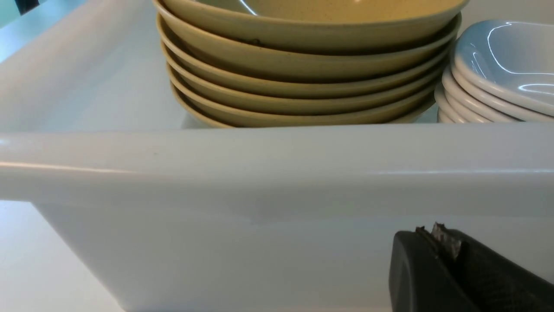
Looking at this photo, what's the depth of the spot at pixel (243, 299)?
~22.1 cm.
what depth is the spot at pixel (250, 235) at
~17.5 cm.
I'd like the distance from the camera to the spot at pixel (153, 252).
~19.1 cm.
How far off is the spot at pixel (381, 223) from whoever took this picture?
~16.3 cm.
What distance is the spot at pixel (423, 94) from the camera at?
~25.0 cm.
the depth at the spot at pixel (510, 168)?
~12.0 cm.
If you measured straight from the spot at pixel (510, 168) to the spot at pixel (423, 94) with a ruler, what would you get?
~13.8 cm.
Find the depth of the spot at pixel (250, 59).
~21.8 cm.
